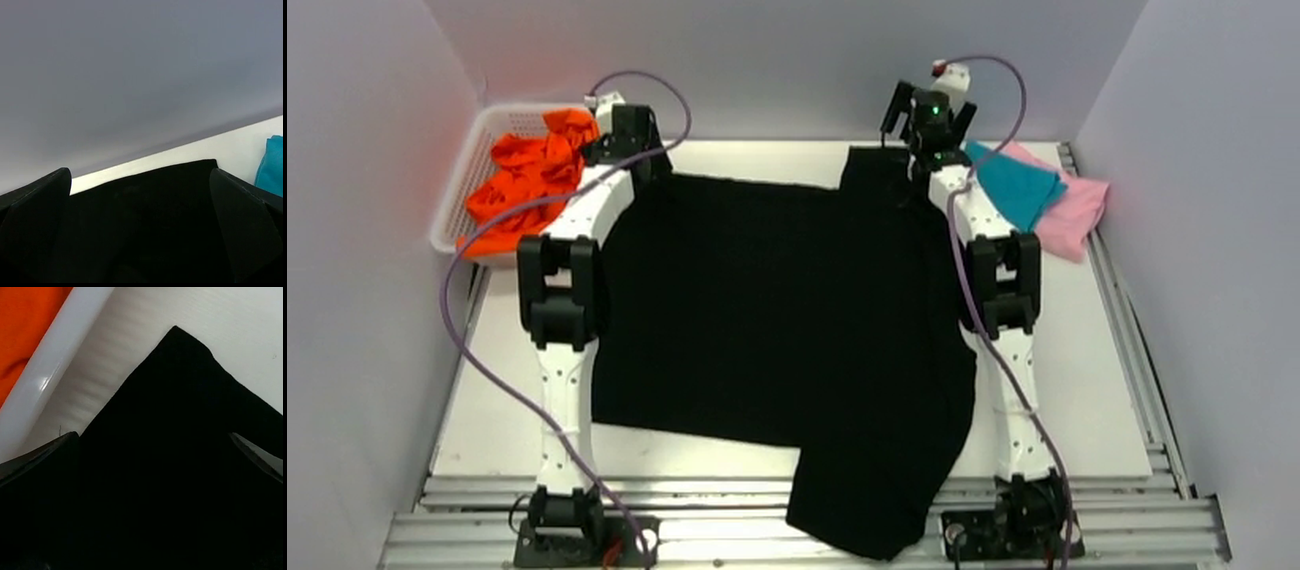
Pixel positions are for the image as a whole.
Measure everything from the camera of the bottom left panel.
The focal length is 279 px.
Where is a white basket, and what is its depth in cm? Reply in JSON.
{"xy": [50, 367], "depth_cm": 13.4}
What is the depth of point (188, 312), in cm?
22.2
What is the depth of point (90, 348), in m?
0.213
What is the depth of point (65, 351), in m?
0.133
